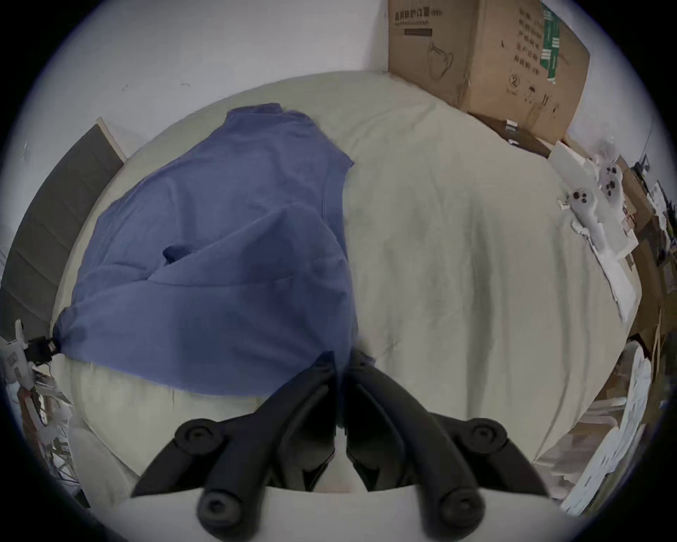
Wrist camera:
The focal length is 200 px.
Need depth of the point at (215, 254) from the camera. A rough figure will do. 145 millimetres
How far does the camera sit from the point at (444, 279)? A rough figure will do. 136 millimetres
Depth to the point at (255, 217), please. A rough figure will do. 170 millimetres
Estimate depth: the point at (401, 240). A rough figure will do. 154 millimetres
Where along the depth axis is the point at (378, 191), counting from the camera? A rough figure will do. 181 millimetres
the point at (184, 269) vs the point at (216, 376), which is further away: the point at (184, 269)
